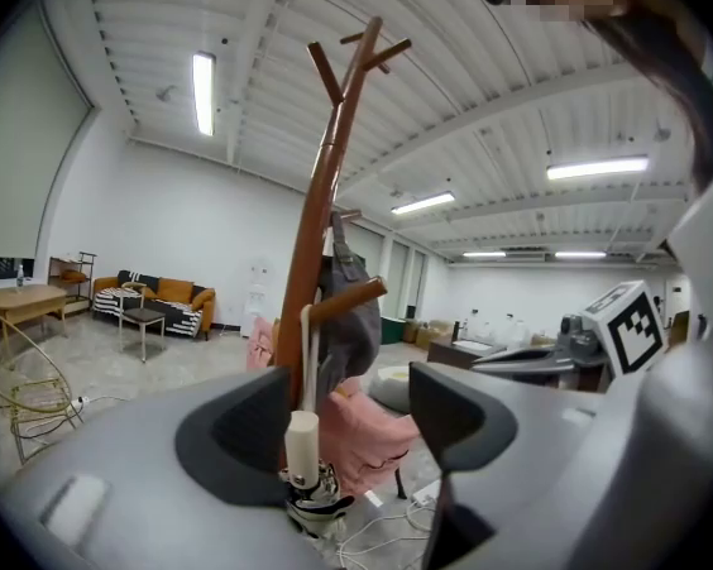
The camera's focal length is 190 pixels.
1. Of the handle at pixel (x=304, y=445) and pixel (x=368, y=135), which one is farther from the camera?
I'd go with pixel (x=368, y=135).
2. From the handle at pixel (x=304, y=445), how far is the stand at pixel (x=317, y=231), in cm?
That's roughly 21.1 cm.
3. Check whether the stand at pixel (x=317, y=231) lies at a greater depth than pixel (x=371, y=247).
no
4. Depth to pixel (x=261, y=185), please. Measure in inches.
110.1 in, roughly.
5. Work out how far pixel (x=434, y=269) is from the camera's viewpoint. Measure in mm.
That's 5047 mm.
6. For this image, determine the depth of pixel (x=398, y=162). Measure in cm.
201.8 cm, roughly.
